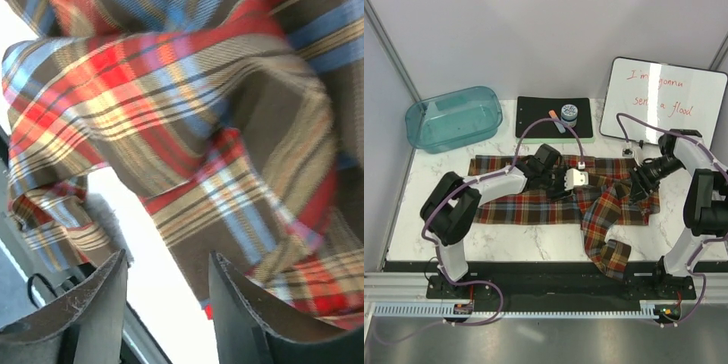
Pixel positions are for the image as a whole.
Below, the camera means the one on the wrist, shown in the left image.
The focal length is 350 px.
(1) How far to the left or right of where the gripper is pointing is the plaid cloth at (x=245, y=134)?
Solution: 36 mm right.
(2) how far is the plaid cloth at (x=245, y=134) in front of gripper along the direction its pointing
Solution: 49 mm.
